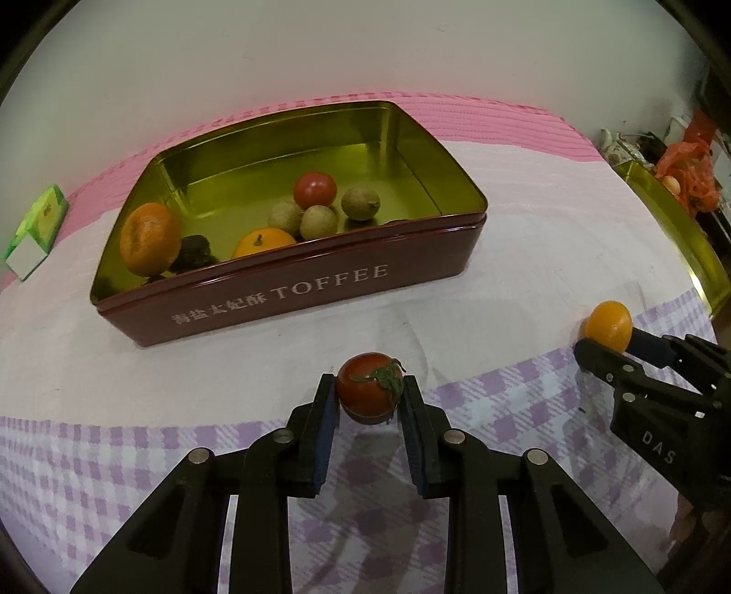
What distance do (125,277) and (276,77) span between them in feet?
1.083

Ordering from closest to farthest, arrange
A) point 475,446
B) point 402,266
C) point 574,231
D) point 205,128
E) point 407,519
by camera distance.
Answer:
point 475,446
point 407,519
point 402,266
point 574,231
point 205,128

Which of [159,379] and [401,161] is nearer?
[159,379]

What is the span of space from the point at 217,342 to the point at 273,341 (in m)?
0.035

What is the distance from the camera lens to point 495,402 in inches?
5.10

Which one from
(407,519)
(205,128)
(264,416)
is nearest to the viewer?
(407,519)

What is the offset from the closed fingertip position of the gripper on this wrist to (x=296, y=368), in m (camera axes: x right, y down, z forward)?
(-0.036, -0.004, 0.008)

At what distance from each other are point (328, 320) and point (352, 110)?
197 millimetres

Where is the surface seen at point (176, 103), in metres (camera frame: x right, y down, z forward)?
(-0.275, -0.297, 0.252)

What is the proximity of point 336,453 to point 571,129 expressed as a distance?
1.951 ft

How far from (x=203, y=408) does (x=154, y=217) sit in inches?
4.12

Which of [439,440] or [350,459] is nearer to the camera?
[439,440]

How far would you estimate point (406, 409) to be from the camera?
96 mm

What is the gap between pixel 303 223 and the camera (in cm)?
16.2

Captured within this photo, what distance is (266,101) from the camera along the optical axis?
0.304 meters

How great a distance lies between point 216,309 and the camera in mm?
132

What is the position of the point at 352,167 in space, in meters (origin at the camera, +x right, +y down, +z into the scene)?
(-0.012, -0.124, 0.225)

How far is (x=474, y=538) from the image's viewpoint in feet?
0.133

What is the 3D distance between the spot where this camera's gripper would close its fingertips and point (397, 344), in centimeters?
2.8

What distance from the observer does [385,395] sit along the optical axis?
10.3 cm

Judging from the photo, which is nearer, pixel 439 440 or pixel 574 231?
pixel 439 440

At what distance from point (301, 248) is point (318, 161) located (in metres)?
0.161

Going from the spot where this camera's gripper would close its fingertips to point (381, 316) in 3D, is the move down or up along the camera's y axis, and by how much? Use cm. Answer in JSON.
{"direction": "up", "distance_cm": 3.0}

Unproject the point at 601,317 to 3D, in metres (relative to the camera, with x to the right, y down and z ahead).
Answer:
(0.145, 0.006, 0.128)

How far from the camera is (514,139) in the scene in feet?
0.931

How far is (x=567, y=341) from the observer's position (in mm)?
147

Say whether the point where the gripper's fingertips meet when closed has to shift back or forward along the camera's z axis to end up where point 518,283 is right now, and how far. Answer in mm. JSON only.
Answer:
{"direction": "forward", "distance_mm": 37}
